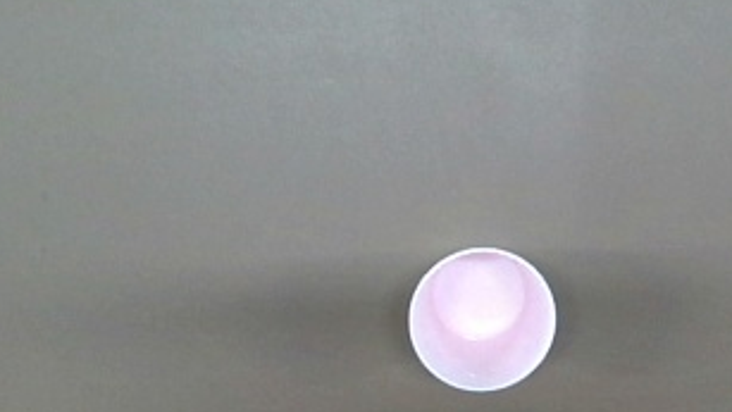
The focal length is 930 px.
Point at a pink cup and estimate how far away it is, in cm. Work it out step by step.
Position in the image: (482, 310)
Endpoints: (411, 320), (554, 320)
Apparent size = 554 - 411 = 143 px
Physical size ≈ 8.3 cm
Depth = focal length × physical size / apparent size = 930 × 8.3 / 143 = 54.0 cm
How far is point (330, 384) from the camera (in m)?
0.565
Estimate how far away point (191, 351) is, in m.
0.558
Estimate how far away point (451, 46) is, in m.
0.526
